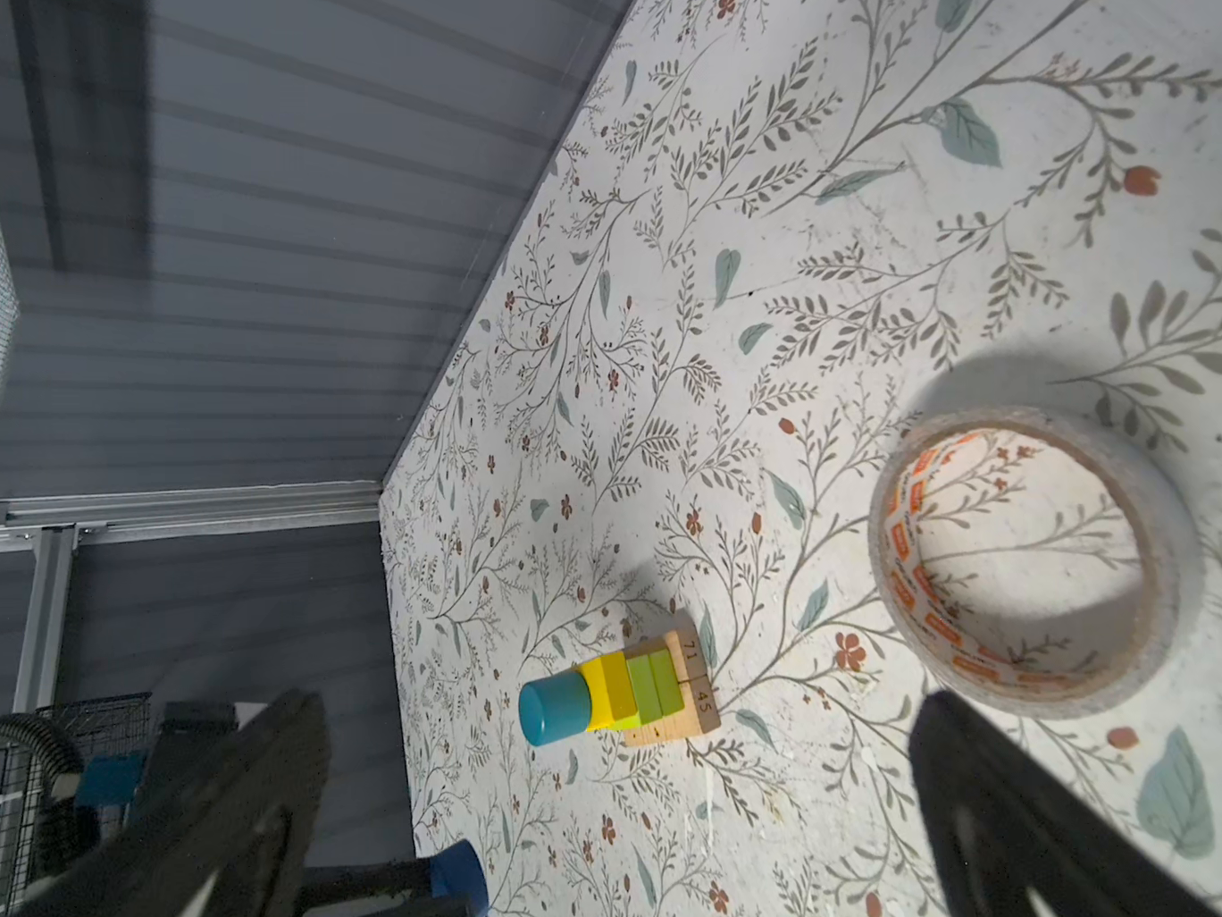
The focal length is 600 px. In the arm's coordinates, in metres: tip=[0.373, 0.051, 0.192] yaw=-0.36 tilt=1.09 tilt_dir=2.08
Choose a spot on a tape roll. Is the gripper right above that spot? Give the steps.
Tape roll: pixel (1035, 539)
Spot straight below the gripper: (1064, 590)
Error right in the picture ≈ -0.008 m
Error up in the picture ≈ 0.014 m
Picture right, in the arm's axes = (cos(yaw), sin(yaw)) = (cos(-0.36), sin(-0.36)) = (0.936, -0.352)
Picture up, in the arm's axes = (-sin(yaw), cos(yaw)) = (0.352, 0.936)
Move = error right * picture right + error up * picture up = -0.008 * (0.936, -0.352) + 0.014 * (0.352, 0.936) = (-0.003, 0.016) m
New position = tip + move = (0.373, 0.051) + (-0.003, 0.016) = (0.370, 0.067) m
Length of the move = sqrt((-0.003)^2 + 0.016^2) = 0.016 m
Lined up (within 0.02 m)? 0.016 < 0.02, so yes
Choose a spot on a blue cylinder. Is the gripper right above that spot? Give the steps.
Blue cylinder: pixel (553, 699)
Spot straight below the gripper: (1064, 590)
Error right in the picture ≈ -0.203 m
Error up in the picture ≈ -0.070 m
Picture right, in the arm's axes = (cos(yaw), sin(yaw)) = (cos(-0.36), sin(-0.36)) = (0.936, -0.352)
Picture up, in the arm's axes = (-sin(yaw), cos(yaw)) = (0.352, 0.936)
Move = error right * picture right + error up * picture up = -0.203 * (0.936, -0.352) + (-0.070) * (0.352, 0.936) = (-0.215, 0.006) m
New position = tip + move = (0.373, 0.051) + (-0.215, 0.006) = (0.158, 0.057) m
Length of the move = sqrt((-0.215)^2 + 0.006^2) = 0.215 m
Lined up (within 0.02 m)? 0.215 >= 0.02, so no
